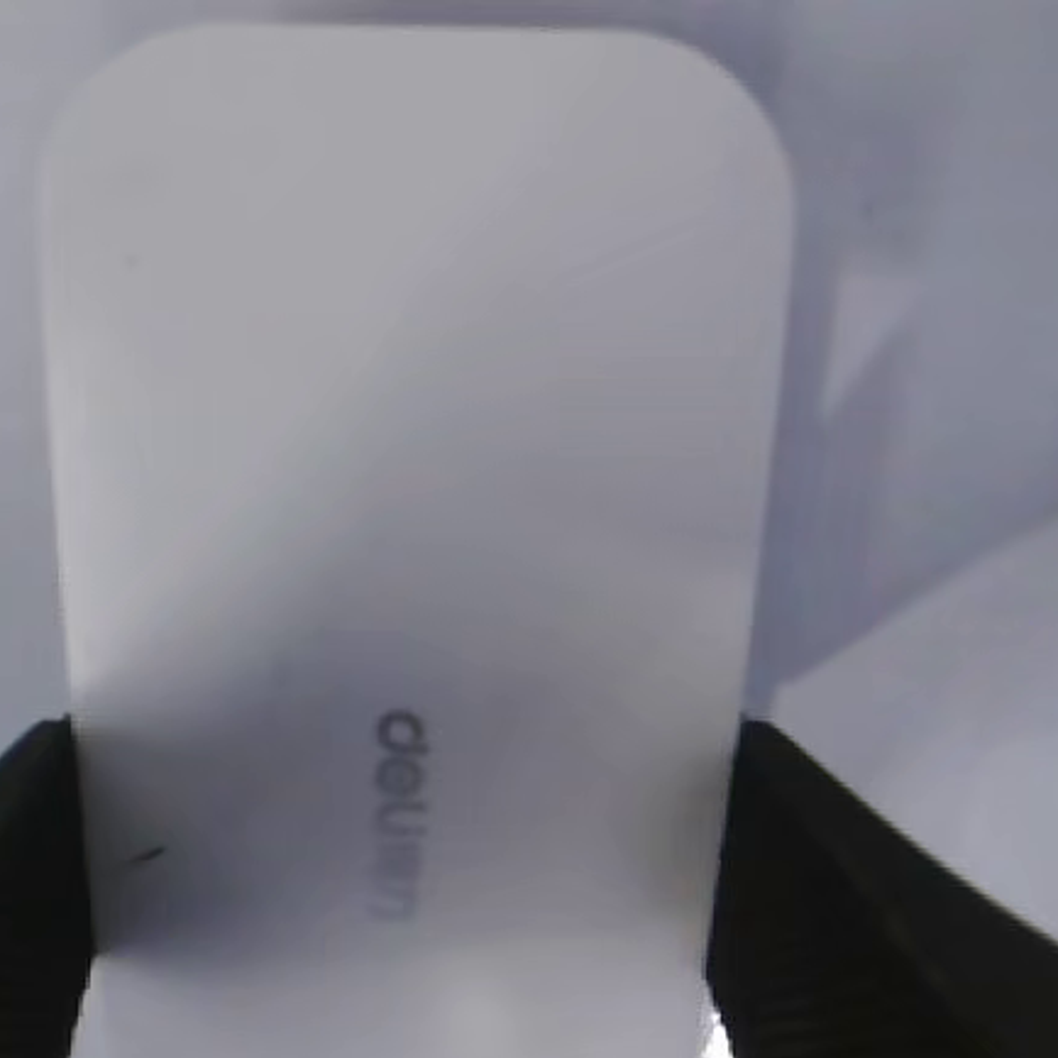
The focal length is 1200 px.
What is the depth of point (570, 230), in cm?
9.5
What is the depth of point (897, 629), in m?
0.13
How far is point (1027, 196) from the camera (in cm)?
11.6
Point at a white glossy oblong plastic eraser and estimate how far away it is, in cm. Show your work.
Pixel: (416, 304)
Opposite edges: (64, 599), (751, 599)
Size in the image = 751 - 64 = 687 px
Actual size ≈ 6.0 cm
Depth = focal length × actual size / size in the image = 1200 × 6.0 / 687 = 10.5 cm
